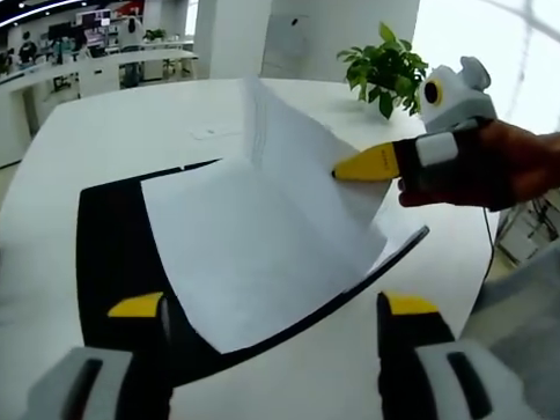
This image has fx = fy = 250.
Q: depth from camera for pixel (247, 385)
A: 17.0 cm
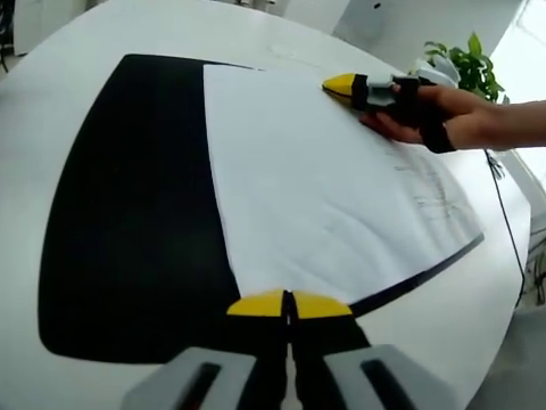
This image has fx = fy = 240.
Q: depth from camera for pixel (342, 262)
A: 15.4 cm
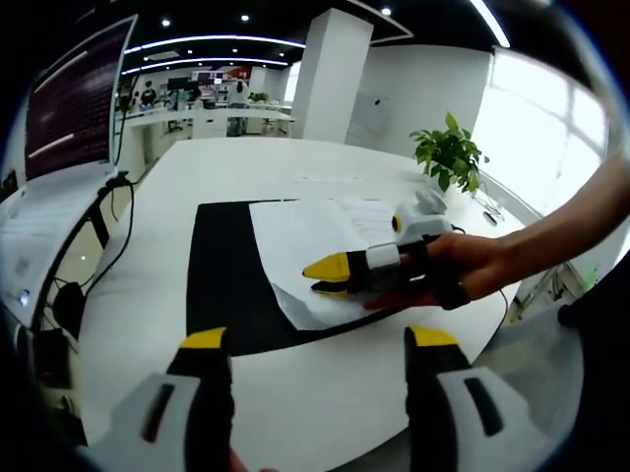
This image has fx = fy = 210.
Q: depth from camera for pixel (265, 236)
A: 34.8 cm
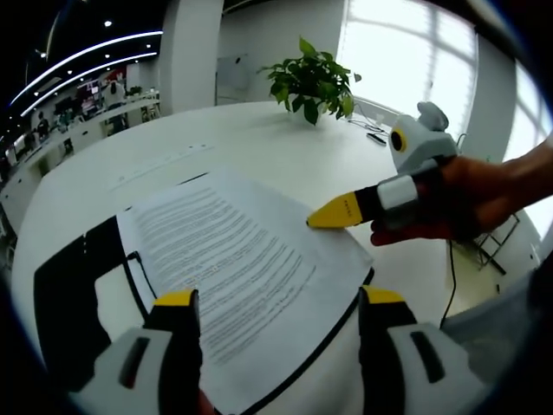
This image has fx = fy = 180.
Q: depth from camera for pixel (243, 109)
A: 87.9 cm
